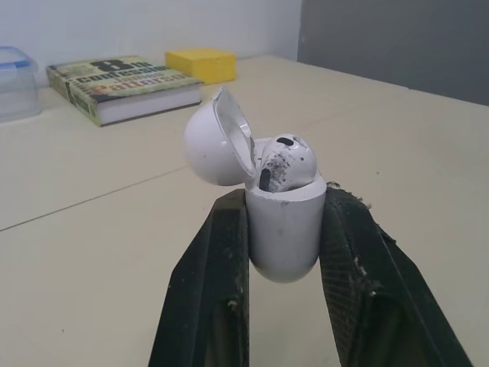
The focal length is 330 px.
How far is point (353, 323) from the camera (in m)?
0.064
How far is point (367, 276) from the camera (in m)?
0.061
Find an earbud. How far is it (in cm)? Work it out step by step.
Pixel: (287, 159)
Edges: (261, 163), (316, 163)
Size in the image = 316 - 261 = 55 px
Actual size ≈ 1.3 cm
Depth = focal length · actual size / size in the image = 330 · 1.3 / 55 = 7.8 cm
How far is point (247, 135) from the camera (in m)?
0.081
